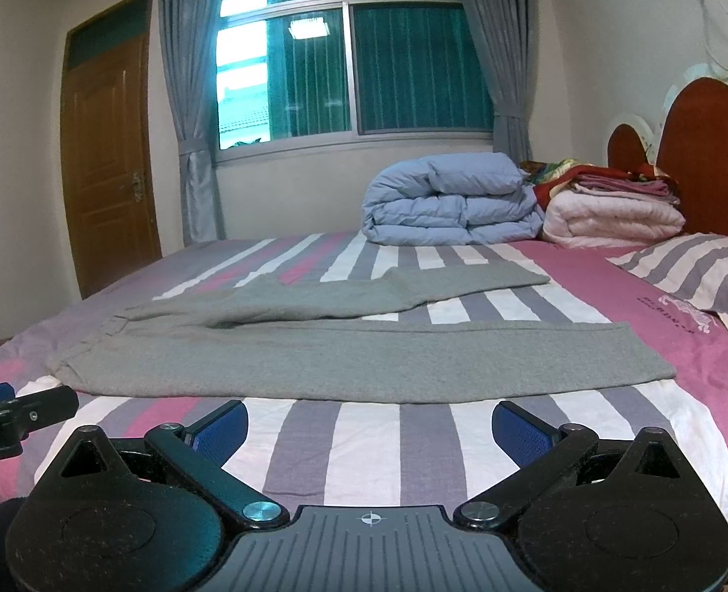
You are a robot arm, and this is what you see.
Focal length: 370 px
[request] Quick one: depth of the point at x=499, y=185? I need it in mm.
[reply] Depth: 957 millimetres.
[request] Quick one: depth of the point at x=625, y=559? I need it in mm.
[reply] Depth: 34 millimetres.
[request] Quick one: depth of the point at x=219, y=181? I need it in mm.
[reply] Depth: 1872 millimetres.
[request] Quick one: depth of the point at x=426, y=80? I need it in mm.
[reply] Depth: 1751 millimetres.
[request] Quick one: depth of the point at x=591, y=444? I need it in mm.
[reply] Depth: 72 millimetres.
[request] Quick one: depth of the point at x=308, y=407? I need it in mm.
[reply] Depth: 326 millimetres.
